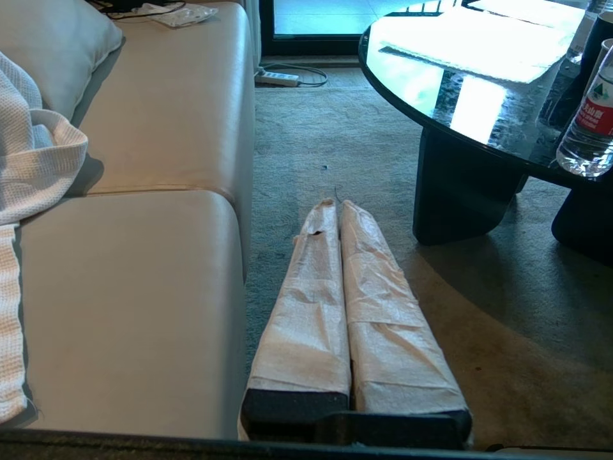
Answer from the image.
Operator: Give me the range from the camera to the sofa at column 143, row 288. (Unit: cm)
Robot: Approximately 39.6 cm.
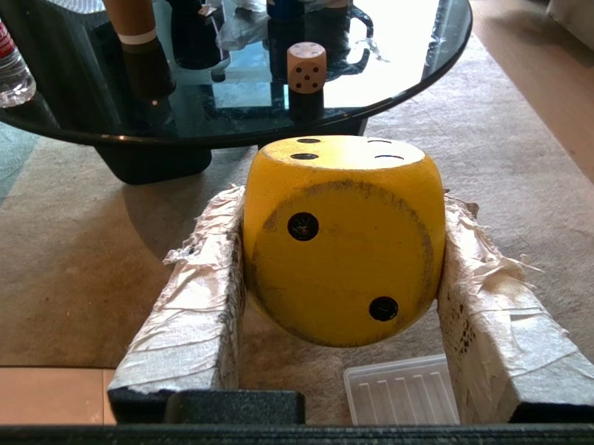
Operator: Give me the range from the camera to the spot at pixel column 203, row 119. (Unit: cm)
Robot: Approximately 49.9 cm.
